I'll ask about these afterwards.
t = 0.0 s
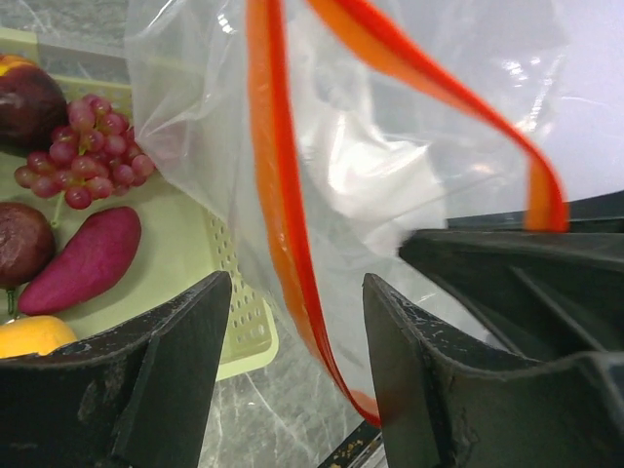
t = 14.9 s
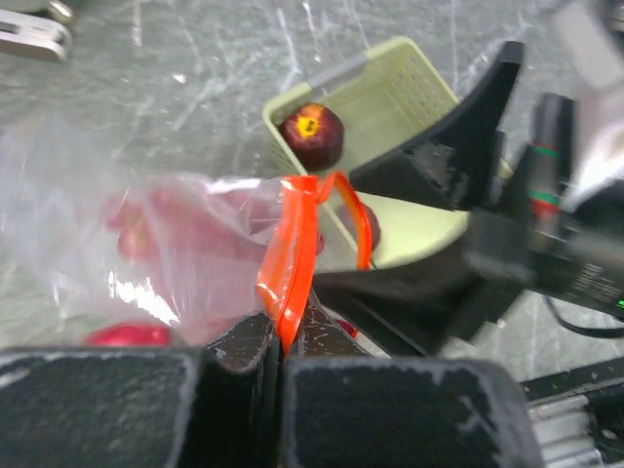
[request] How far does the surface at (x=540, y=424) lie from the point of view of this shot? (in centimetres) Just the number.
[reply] 45.7
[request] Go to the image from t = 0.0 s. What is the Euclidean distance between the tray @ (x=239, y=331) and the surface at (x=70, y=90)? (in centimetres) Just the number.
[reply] 25.8
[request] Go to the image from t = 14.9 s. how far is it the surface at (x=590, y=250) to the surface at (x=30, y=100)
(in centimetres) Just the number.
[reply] 53.2
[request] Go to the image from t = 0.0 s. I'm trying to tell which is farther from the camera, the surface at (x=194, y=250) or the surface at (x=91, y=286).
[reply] surface at (x=194, y=250)
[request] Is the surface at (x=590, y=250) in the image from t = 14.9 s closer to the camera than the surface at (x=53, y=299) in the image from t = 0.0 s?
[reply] yes
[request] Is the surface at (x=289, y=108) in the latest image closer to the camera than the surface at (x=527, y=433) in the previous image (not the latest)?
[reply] no
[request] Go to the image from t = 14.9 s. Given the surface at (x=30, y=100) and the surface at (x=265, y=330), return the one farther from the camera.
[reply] surface at (x=30, y=100)
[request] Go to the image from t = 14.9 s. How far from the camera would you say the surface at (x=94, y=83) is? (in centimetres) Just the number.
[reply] 44.4
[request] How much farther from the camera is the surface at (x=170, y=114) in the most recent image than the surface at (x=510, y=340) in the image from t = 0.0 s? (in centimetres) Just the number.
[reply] 32.0
